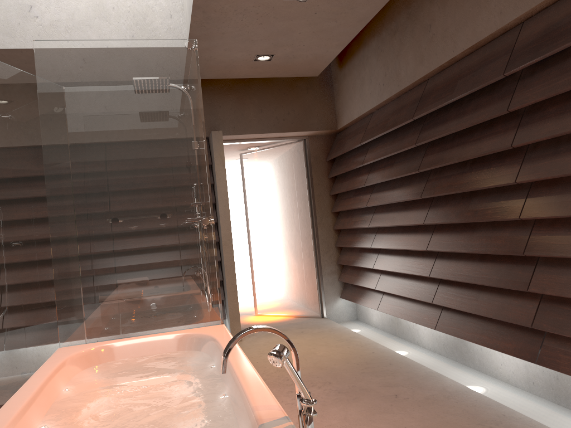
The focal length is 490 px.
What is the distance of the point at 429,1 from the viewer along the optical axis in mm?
3354

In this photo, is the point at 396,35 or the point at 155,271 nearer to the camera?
the point at 155,271

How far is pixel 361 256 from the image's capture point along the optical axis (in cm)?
486

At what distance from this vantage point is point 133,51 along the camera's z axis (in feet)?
9.40

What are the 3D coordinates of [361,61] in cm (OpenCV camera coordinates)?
(69, -139, 451)

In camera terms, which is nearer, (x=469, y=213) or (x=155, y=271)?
(x=155, y=271)

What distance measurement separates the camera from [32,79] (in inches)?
129

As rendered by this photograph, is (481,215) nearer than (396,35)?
Yes

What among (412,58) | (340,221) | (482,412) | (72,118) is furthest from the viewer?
(340,221)

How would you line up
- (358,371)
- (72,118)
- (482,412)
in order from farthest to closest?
(358,371), (72,118), (482,412)

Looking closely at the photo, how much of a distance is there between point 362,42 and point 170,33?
1.70m

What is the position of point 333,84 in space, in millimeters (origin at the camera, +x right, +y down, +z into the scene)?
(511, -1367, 5238)

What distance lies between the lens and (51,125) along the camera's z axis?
274cm

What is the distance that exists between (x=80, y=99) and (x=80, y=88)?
60 mm

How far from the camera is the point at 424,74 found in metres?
3.50

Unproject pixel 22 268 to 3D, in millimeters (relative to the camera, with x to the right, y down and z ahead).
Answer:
(-1597, 333, 2997)

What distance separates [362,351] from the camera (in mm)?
3878

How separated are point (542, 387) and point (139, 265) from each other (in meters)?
2.38

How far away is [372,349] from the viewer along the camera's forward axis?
12.8 feet

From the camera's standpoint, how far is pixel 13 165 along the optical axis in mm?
3017

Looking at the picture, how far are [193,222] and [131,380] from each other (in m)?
0.99

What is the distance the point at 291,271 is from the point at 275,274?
231 mm

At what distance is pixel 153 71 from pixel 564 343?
265cm
